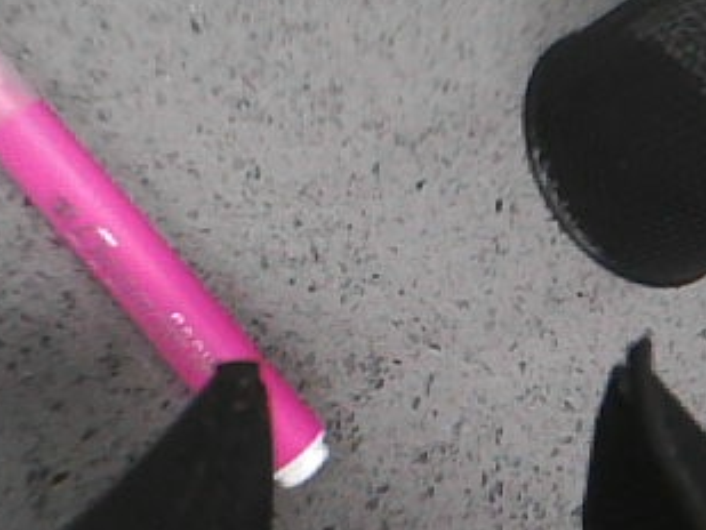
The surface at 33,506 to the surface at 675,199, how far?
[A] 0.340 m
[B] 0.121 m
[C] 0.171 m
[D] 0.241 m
[C] 0.171 m

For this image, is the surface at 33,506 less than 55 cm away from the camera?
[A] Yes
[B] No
[A] Yes

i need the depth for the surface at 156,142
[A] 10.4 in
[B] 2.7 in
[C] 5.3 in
[A] 10.4 in

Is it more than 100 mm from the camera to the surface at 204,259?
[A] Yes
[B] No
[A] Yes

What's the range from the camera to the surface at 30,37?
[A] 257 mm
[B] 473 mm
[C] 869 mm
[A] 257 mm

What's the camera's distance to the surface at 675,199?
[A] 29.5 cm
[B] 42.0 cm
[A] 29.5 cm

